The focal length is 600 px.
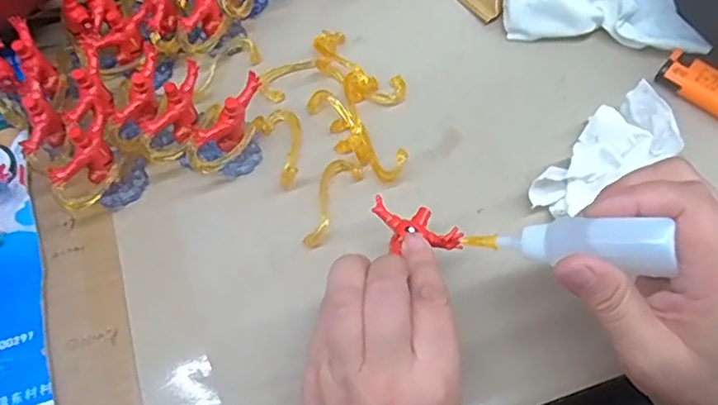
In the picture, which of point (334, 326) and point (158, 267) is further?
point (158, 267)

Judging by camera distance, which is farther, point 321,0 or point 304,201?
point 321,0

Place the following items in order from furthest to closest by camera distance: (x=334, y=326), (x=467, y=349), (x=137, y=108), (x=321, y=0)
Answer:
1. (x=321, y=0)
2. (x=137, y=108)
3. (x=467, y=349)
4. (x=334, y=326)

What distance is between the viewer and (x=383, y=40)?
0.401m

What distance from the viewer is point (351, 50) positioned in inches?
15.66

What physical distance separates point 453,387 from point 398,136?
17.0cm

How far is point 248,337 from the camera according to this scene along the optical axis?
0.313m

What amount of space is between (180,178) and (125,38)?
0.092 meters

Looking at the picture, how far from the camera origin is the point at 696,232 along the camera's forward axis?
22.6 centimetres

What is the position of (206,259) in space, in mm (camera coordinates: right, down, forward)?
(-84, 32, 332)

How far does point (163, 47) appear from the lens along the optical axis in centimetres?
37.5

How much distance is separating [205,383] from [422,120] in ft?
0.642

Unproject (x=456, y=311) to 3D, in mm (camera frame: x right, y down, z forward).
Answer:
(50, 56, 310)

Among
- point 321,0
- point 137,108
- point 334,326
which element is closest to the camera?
point 334,326

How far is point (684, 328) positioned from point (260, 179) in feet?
0.752

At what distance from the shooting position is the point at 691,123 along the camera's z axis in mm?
364

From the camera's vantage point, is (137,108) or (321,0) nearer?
(137,108)

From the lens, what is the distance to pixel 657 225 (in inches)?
9.08

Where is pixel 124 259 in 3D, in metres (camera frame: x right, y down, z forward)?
(-0.132, 0.032, 0.336)

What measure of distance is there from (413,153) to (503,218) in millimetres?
67

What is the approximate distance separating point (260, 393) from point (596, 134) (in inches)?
9.35

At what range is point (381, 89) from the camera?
383 millimetres

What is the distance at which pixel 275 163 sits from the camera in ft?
1.174
